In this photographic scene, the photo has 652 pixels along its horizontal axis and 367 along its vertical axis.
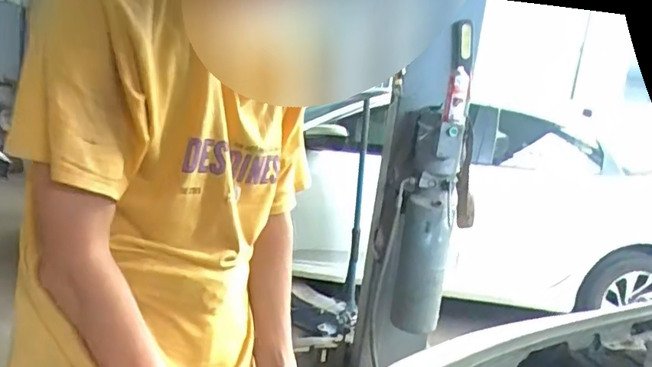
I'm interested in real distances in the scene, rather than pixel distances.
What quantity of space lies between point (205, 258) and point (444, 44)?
62.60 inches

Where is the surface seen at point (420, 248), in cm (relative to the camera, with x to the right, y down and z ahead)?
(33.4, 23.1, 190.4)

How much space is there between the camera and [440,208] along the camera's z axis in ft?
6.133

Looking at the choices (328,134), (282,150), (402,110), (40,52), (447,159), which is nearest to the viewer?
(40,52)

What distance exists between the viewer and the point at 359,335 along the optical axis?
2.289 metres

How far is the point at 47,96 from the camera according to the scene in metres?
0.565

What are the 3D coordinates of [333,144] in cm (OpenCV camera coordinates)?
(4.0, -21.8, 297.7)

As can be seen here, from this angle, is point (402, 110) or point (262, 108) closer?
point (262, 108)

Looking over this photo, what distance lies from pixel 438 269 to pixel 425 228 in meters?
0.156

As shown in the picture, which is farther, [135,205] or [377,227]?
[377,227]

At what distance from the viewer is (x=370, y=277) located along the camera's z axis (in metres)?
2.203

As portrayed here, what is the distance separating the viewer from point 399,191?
1951 mm

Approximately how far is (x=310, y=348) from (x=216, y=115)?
1.942 meters

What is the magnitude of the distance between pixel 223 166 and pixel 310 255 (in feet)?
7.389

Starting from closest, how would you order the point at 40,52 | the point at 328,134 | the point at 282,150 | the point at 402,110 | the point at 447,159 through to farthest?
the point at 40,52 → the point at 282,150 → the point at 447,159 → the point at 402,110 → the point at 328,134

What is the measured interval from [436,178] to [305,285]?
1.261 m

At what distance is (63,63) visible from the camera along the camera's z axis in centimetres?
50.4

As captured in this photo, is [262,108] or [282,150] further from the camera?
[282,150]

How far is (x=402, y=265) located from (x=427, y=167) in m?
0.372

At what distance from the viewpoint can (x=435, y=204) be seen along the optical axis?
1871mm

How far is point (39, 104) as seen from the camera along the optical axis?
59.7 cm

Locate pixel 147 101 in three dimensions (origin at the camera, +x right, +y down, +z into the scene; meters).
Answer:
(-0.195, -0.090, 0.587)

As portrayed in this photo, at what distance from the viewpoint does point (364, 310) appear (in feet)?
7.302
